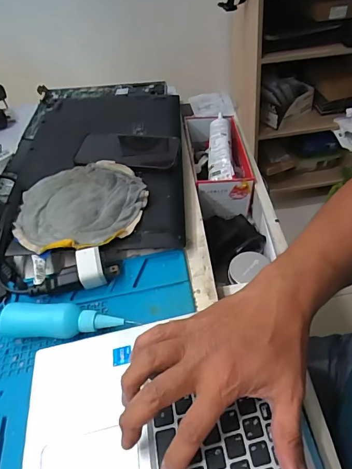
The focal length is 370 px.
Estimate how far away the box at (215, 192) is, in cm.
64.9
